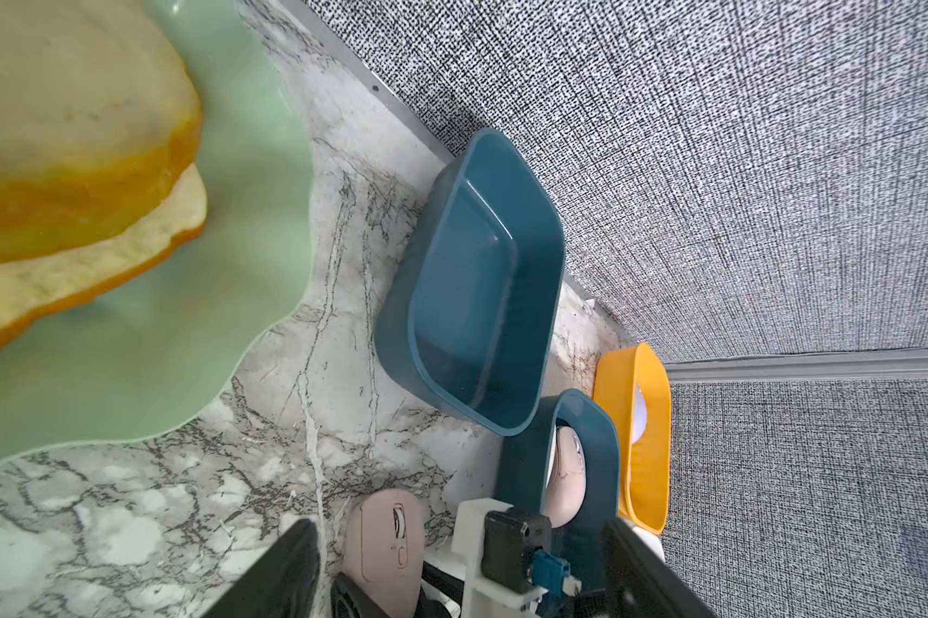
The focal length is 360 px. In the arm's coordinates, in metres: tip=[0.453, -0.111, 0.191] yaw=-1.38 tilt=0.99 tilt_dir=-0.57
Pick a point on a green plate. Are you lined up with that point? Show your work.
Green plate: pixel (115, 369)
Where the gripper would land, going straight down: (238, 462)
Offset right in the picture ≈ -0.061 m
Offset up in the picture ≈ 0.046 m
Picture right, in the arm's axes = (cos(yaw), sin(yaw)) = (cos(-1.38), sin(-1.38)) = (0.190, -0.982)
Picture up, in the arm's axes = (-sin(yaw), cos(yaw)) = (0.982, 0.190)
Move = offset right * picture right + offset up * picture up = -0.061 * (0.190, -0.982) + 0.046 * (0.982, 0.190) = (0.034, 0.069) m
Target = tip + move = (0.453, -0.111) + (0.034, 0.069) = (0.487, -0.042) m
Length of the move = sqrt(0.034^2 + 0.069^2) = 0.077 m
Lined up (within 0.02 m)? 0.077 >= 0.02, so no
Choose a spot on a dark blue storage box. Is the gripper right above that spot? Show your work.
Dark blue storage box: pixel (464, 320)
Where the gripper would land, going straight down: (238, 462)
Offset right in the picture ≈ 0.192 m
Offset up in the picture ≈ 0.108 m
Picture right, in the arm's axes = (cos(yaw), sin(yaw)) = (cos(-1.38), sin(-1.38)) = (0.190, -0.982)
Picture up, in the arm's axes = (-sin(yaw), cos(yaw)) = (0.982, 0.190)
Move = offset right * picture right + offset up * picture up = 0.192 * (0.190, -0.982) + 0.108 * (0.982, 0.190) = (0.143, -0.168) m
Target = tip + move = (0.453, -0.111) + (0.143, -0.168) = (0.596, -0.279) m
Length of the move = sqrt(0.143^2 + (-0.168)^2) = 0.221 m
Lined up (within 0.02 m)? 0.221 >= 0.02, so no
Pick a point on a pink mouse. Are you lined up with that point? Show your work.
Pink mouse: pixel (565, 487)
Where the gripper would land, going straight down: (238, 462)
Offset right in the picture ≈ 0.317 m
Offset up in the picture ≈ -0.054 m
Picture right, in the arm's axes = (cos(yaw), sin(yaw)) = (cos(-1.38), sin(-1.38)) = (0.190, -0.982)
Picture up, in the arm's axes = (-sin(yaw), cos(yaw)) = (0.982, 0.190)
Move = offset right * picture right + offset up * picture up = 0.317 * (0.190, -0.982) + (-0.054) * (0.982, 0.190) = (0.007, -0.322) m
Target = tip + move = (0.453, -0.111) + (0.007, -0.322) = (0.460, -0.433) m
Length of the move = sqrt(0.007^2 + (-0.322)^2) = 0.322 m
Lined up (within 0.02 m)? 0.322 >= 0.02, so no
